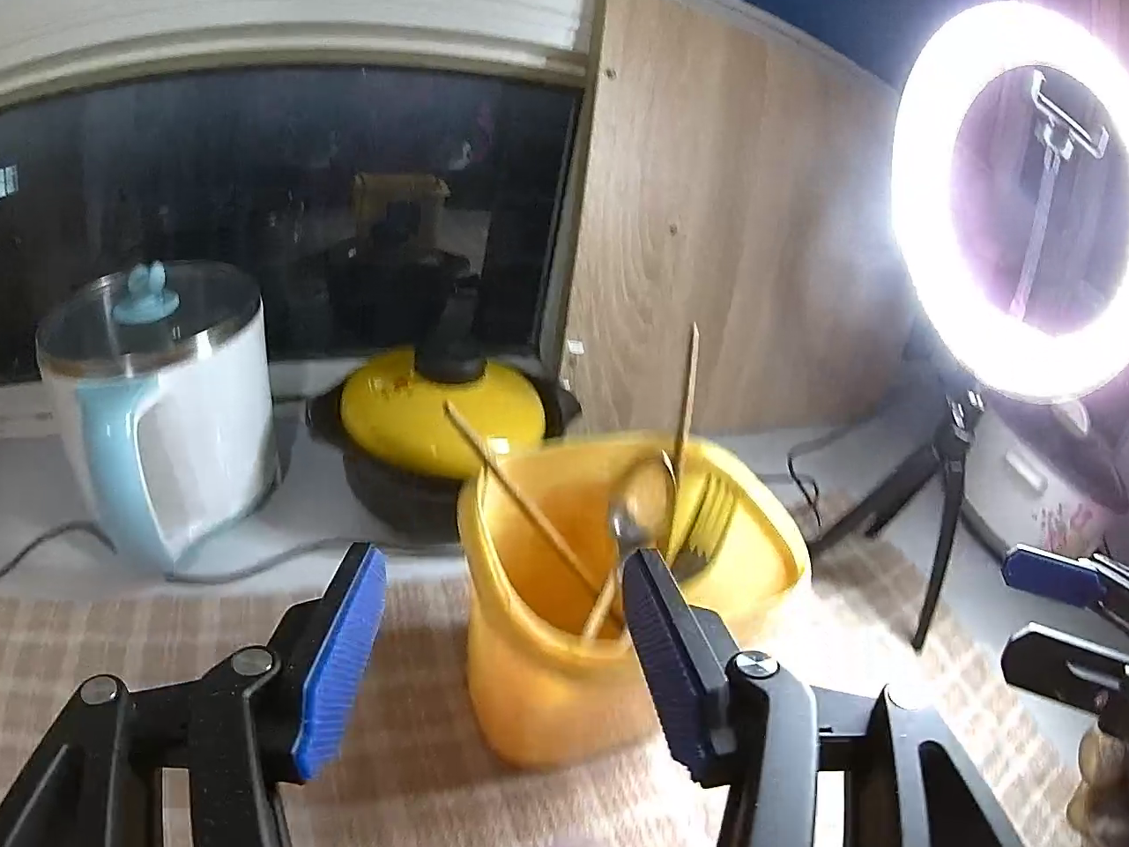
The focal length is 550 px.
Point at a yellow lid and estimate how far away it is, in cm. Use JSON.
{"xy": [392, 410], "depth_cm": 34.7}
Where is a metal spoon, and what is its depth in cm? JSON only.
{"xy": [642, 497], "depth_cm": 26.5}
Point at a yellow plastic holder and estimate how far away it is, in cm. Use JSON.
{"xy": [553, 701], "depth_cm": 18.8}
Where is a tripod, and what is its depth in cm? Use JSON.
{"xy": [946, 454], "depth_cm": 29.7}
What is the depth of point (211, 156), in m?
0.383
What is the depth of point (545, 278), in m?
0.551
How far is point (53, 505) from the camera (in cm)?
33.0
